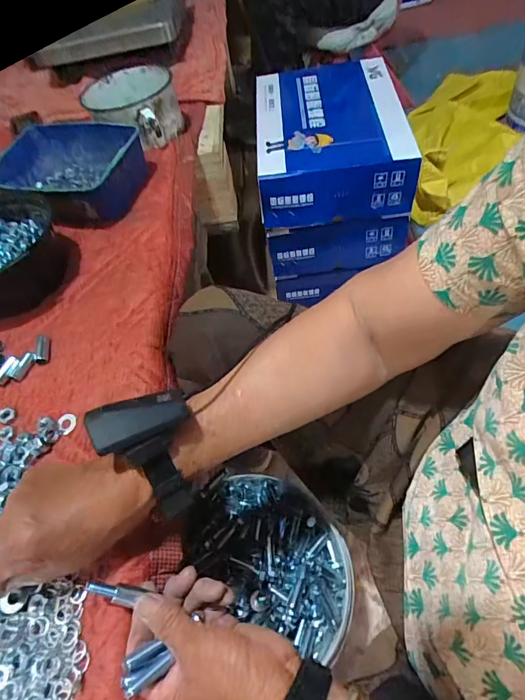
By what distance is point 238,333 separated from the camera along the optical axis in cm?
40.3

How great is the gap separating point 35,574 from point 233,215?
63.9 centimetres

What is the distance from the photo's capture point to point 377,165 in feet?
2.371

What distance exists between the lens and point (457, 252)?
26.3 cm

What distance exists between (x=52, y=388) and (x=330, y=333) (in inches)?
11.89

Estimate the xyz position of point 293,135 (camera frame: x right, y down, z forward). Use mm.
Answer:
(60, -415, 791)

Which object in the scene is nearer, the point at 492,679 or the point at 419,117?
the point at 492,679

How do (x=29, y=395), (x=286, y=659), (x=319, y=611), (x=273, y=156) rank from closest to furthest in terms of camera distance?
1. (x=286, y=659)
2. (x=29, y=395)
3. (x=319, y=611)
4. (x=273, y=156)

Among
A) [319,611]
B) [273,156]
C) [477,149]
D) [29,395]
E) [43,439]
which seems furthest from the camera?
[477,149]

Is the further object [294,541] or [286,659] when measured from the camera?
[294,541]

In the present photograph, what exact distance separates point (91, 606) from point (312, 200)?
0.697 m

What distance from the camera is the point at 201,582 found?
0.310m

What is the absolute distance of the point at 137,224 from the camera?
0.546m

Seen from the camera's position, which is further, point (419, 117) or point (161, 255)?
point (419, 117)

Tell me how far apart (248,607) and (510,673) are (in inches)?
11.87

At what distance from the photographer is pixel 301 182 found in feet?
2.439

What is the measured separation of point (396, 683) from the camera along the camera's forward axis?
0.354 metres

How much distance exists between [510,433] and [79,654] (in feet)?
1.118

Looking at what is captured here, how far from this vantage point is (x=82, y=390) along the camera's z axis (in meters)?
0.428

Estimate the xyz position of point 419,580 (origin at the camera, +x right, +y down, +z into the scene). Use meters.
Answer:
(0.129, 0.190, 0.336)

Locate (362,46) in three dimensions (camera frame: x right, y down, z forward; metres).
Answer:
(0.357, -1.085, 1.461)

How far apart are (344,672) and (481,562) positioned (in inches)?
20.34

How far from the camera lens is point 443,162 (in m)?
1.099
